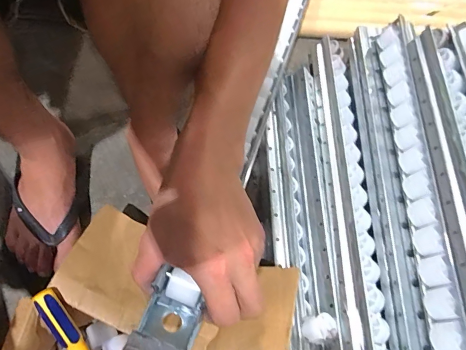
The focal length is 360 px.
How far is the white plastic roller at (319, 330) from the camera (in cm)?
42.8
